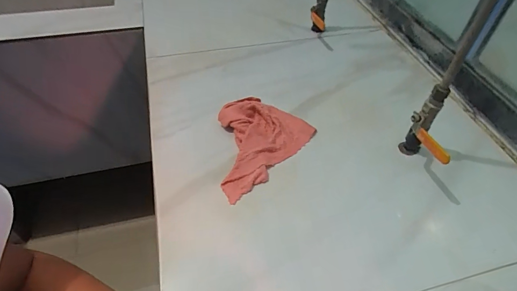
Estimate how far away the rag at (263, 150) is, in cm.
55.8
